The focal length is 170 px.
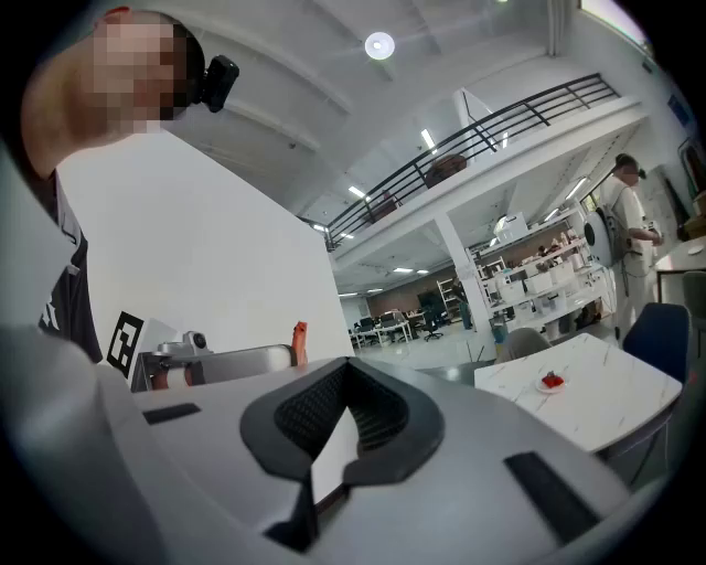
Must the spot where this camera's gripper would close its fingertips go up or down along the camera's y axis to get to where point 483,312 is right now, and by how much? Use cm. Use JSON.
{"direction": "down", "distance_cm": 42.4}

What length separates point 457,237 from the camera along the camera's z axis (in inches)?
87.92

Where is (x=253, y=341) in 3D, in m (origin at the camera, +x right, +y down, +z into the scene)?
(-0.508, 0.319, 0.753)

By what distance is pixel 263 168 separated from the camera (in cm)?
389.7

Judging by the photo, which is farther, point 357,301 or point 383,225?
point 357,301

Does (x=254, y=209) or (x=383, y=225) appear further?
(x=383, y=225)

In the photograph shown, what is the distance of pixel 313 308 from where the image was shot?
116.9cm

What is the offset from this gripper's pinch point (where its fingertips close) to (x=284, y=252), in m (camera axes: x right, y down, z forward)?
(-0.485, -0.250, 1.037)

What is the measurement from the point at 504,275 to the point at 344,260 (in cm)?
297.7

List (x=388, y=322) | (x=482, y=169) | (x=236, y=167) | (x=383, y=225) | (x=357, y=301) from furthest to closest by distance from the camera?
(x=357, y=301) > (x=388, y=322) > (x=236, y=167) > (x=383, y=225) > (x=482, y=169)

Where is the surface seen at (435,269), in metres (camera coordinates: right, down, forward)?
(3.498, -0.406, 6.599)

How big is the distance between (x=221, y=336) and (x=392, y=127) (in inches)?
201.29

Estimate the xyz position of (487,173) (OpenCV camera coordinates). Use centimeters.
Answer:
(202.9, -159.2, 184.9)

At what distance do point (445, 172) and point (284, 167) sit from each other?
13.705ft

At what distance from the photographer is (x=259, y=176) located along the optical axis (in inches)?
160.96

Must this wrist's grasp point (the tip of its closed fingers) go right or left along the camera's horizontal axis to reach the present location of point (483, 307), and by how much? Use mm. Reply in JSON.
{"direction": "right", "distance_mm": 1872}

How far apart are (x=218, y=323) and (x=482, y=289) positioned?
2.88 meters

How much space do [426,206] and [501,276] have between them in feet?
5.21

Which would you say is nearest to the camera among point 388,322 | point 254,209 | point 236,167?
point 254,209

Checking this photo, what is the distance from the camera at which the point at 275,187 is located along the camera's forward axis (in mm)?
4603

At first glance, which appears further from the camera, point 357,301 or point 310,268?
point 357,301

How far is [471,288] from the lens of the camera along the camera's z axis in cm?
211.0

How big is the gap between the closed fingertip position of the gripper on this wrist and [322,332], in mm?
1107

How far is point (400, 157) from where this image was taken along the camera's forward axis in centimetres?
463.6

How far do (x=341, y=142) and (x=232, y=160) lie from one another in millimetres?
2997

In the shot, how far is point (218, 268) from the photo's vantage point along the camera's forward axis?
741 mm

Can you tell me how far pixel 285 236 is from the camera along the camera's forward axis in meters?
1.21
